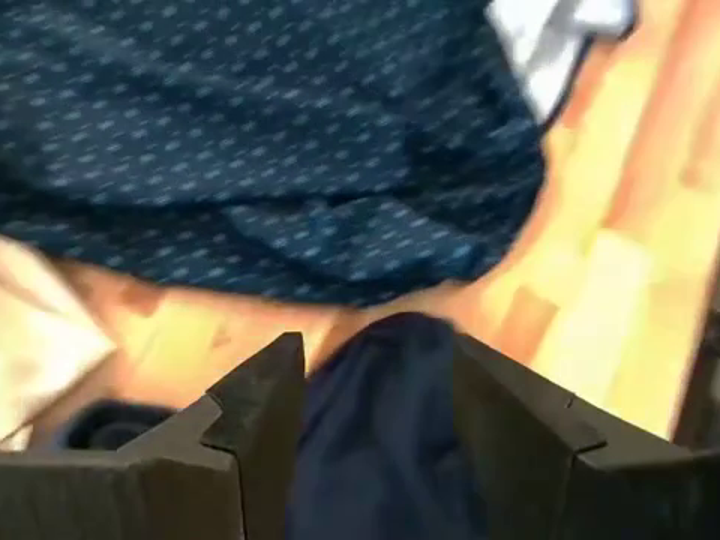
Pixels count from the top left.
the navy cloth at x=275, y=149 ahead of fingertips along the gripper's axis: 18.8 centimetres
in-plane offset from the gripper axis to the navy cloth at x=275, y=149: 4.6 centimetres left, 2.8 centimetres up
